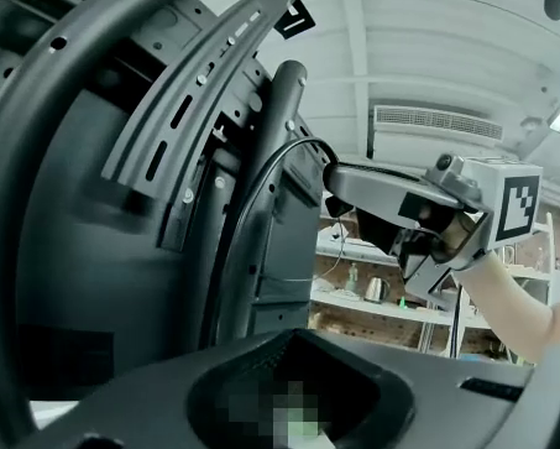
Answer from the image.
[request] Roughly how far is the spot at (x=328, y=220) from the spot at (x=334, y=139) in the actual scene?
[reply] 1.100 metres
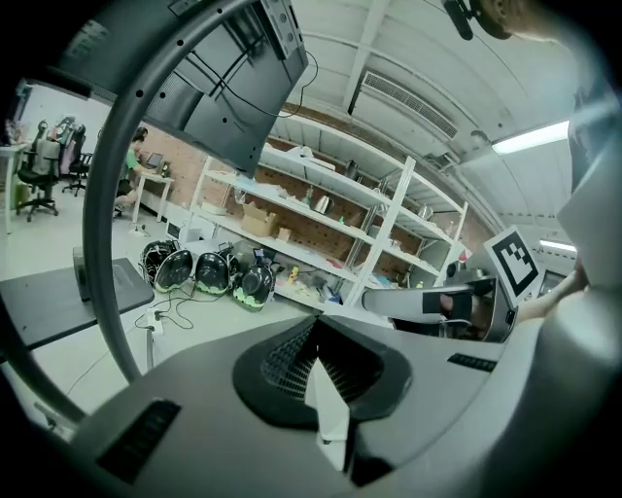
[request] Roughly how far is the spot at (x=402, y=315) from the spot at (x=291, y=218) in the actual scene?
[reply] 2.024 metres
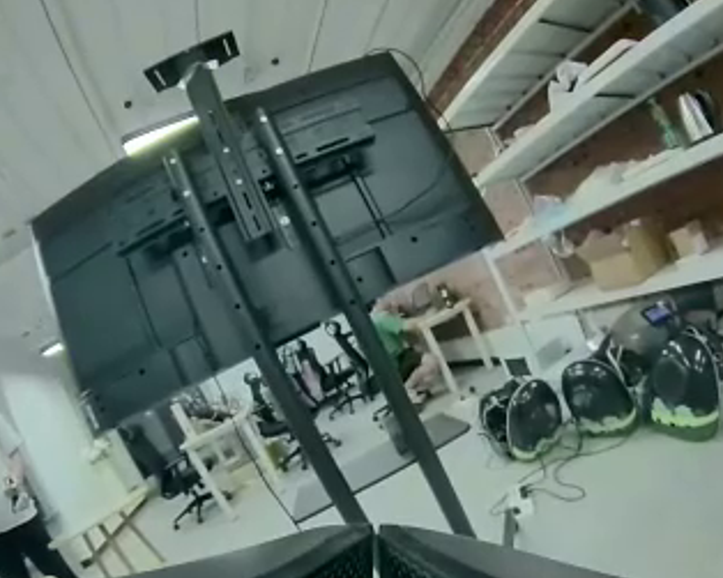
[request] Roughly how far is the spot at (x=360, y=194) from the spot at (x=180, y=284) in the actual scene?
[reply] 0.498 metres
